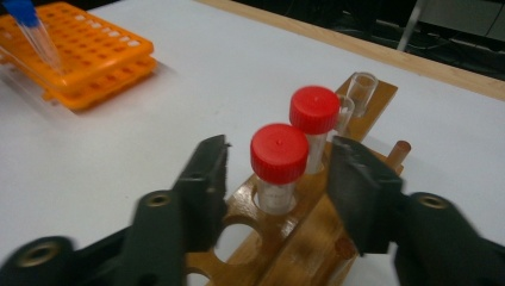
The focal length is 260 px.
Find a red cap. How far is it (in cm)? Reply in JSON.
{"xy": [279, 144], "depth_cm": 9.1}
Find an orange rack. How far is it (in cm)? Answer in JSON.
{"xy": [107, 62], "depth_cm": 29.6}
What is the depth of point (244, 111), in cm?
30.7
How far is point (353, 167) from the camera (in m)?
0.080
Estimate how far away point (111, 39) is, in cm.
33.5
